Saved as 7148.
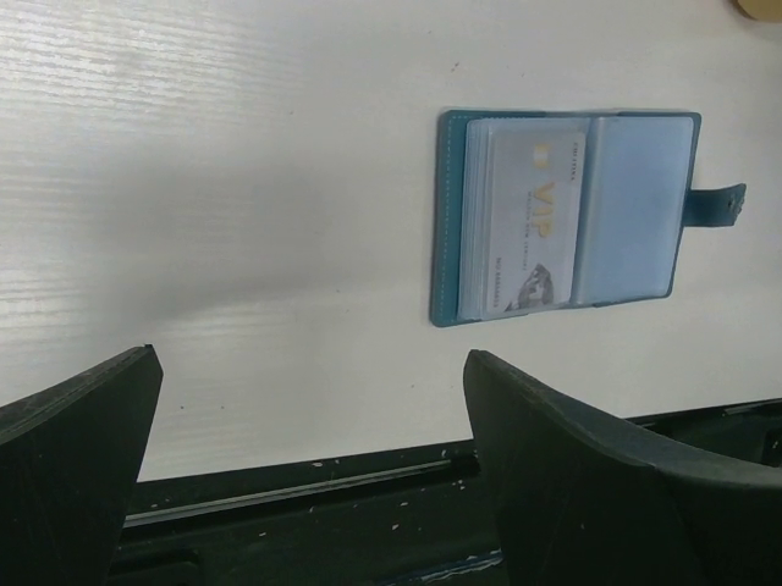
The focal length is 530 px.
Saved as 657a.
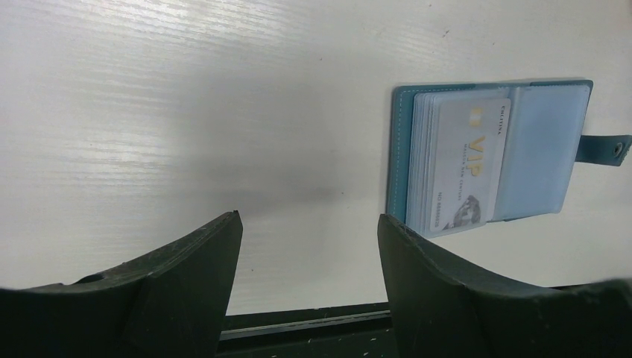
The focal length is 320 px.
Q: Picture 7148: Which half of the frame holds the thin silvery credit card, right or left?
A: right
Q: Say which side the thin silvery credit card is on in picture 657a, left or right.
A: right
